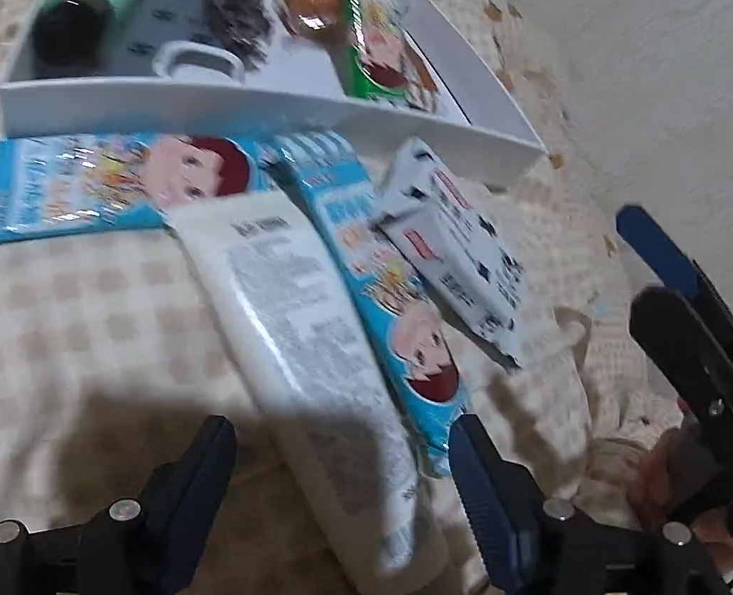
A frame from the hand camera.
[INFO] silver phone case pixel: Not in this picture.
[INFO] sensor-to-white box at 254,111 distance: 0.143 m.
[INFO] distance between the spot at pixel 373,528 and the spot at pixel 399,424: 0.033 m.
